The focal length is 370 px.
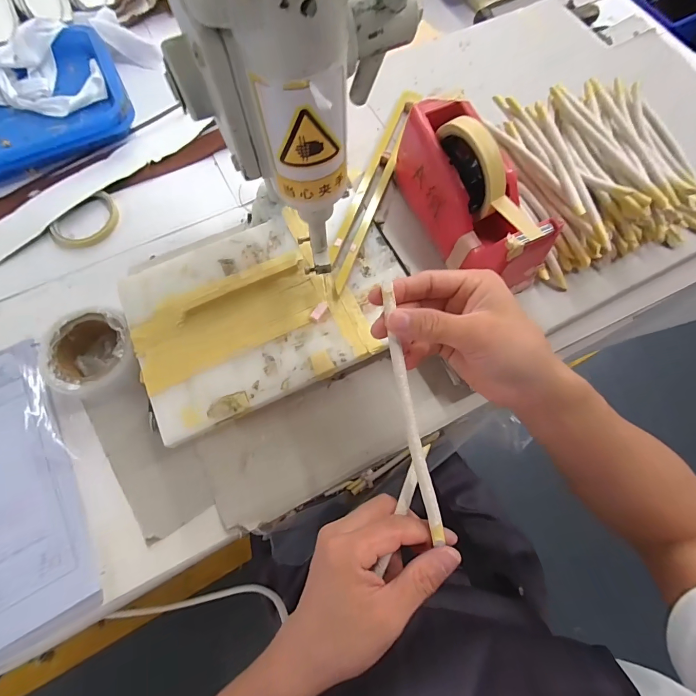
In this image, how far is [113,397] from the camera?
1.377 feet

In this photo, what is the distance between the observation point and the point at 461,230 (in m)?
0.38

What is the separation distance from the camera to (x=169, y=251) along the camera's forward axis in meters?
0.50

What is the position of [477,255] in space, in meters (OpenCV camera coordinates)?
(0.126, -0.090, 0.363)

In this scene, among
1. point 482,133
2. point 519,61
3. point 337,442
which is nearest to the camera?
point 482,133

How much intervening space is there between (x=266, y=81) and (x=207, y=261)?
0.27 meters

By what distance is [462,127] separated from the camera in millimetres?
332

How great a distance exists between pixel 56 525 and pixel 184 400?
19.6 cm

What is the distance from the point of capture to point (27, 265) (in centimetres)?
48.3

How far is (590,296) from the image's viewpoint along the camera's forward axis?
1.341ft

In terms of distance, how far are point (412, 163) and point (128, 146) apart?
1.356 feet

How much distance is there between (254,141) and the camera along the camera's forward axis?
23.5 cm

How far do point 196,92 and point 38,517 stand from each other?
0.44 metres

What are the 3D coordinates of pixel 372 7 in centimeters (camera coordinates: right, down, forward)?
(1.6, -21.4, 23.4)

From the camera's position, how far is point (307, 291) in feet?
1.34

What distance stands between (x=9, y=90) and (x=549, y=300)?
792 mm

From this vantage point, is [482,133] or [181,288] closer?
[482,133]

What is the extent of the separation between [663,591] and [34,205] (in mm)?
818

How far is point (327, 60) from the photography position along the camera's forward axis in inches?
7.33

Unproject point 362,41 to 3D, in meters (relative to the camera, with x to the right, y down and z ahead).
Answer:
(0.009, -0.197, 0.241)

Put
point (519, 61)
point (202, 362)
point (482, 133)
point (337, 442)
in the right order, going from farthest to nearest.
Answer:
point (519, 61)
point (337, 442)
point (202, 362)
point (482, 133)

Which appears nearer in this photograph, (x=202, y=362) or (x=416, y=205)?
(x=202, y=362)

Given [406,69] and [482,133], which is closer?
[482,133]
